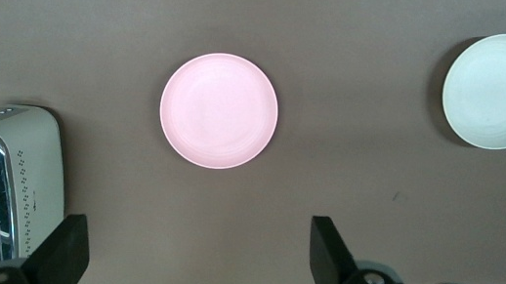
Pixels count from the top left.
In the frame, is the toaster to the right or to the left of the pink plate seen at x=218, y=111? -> Left
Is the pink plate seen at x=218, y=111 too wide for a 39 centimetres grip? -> No
